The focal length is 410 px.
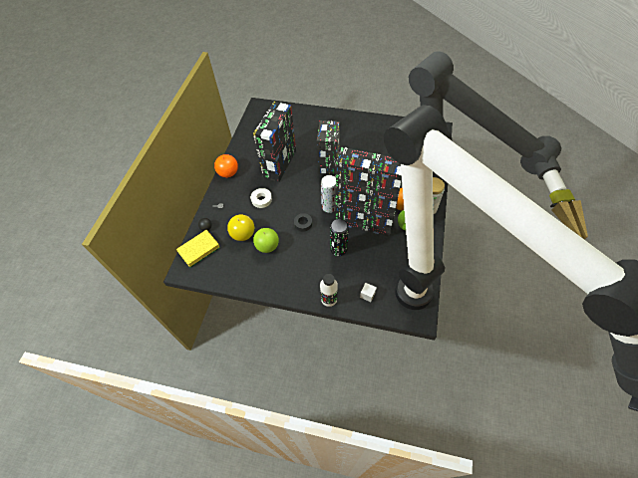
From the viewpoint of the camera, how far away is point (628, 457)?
160.6 centimetres

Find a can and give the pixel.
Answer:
[328, 193]

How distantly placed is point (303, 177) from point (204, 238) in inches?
16.04

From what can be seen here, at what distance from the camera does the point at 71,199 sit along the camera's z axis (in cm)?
240.7

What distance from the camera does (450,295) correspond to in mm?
2002

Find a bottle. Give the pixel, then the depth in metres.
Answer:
[329, 290], 1.093 metres

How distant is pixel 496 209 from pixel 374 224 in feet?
1.942

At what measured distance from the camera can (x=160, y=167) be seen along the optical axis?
4.543 feet

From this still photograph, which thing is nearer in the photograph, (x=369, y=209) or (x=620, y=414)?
(x=369, y=209)

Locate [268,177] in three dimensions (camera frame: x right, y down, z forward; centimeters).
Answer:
(-17.8, -21.7, 143.4)

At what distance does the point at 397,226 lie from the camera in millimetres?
1317

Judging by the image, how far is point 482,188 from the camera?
2.280 ft

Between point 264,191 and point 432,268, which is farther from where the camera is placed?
point 264,191

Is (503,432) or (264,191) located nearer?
(264,191)

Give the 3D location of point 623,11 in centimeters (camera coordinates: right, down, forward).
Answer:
(164.0, -122.6, 218.2)

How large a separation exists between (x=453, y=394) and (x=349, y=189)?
3.679 ft

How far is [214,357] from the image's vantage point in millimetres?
1874

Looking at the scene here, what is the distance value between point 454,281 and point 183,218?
1.325 meters

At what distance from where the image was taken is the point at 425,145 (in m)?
0.741

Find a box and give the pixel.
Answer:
[328, 145]
